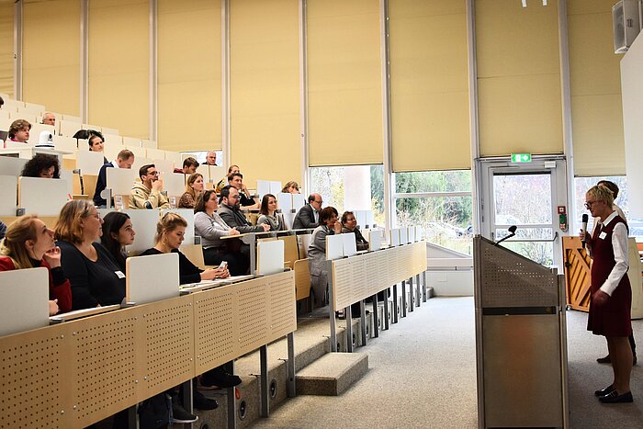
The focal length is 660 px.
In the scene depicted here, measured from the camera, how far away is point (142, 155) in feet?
30.1

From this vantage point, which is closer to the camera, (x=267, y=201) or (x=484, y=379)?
(x=484, y=379)

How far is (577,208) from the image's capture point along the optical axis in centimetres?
979

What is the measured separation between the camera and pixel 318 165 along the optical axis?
423 inches

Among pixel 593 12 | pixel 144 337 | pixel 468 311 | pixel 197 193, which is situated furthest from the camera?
pixel 593 12

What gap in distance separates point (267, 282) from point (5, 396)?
6.95 feet

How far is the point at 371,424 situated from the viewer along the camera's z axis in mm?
3861

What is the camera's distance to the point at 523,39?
32.9 ft

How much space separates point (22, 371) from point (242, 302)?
5.43ft

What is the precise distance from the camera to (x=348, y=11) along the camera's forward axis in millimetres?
10688

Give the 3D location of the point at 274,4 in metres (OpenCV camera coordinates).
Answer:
(-0.79, -3.53, 11.02)

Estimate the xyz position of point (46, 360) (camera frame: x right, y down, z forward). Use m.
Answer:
(-0.90, 0.48, 2.14)

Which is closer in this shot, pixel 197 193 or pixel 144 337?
pixel 144 337

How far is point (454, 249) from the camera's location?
10211 millimetres

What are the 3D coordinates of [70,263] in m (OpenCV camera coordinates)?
(-1.17, 0.23, 3.05)

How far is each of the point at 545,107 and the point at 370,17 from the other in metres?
3.09

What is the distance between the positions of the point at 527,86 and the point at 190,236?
22.8 ft

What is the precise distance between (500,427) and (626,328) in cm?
119

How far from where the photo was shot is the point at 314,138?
10773mm

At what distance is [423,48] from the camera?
1039 centimetres

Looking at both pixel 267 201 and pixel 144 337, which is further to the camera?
pixel 267 201

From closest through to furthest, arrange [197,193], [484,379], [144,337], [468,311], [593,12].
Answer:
[144,337] < [484,379] < [197,193] < [468,311] < [593,12]

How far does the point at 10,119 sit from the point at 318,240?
4.43m
